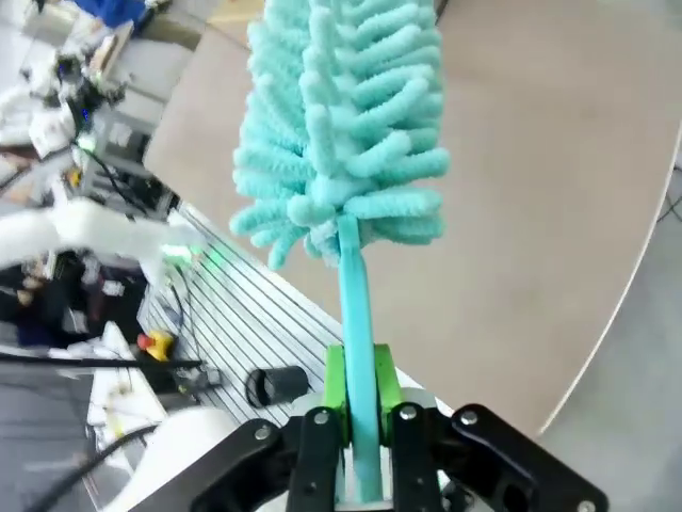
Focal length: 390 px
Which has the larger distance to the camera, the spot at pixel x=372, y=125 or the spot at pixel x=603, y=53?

The spot at pixel x=603, y=53.

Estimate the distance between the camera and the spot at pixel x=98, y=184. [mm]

Around 2143 mm.

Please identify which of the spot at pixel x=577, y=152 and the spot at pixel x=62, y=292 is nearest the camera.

The spot at pixel x=577, y=152.

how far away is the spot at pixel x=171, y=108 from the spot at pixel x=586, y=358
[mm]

Around 1163 mm.

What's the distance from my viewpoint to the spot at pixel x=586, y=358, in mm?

Around 348 mm.

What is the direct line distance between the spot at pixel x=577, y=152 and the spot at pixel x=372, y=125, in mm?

Around 368 mm.

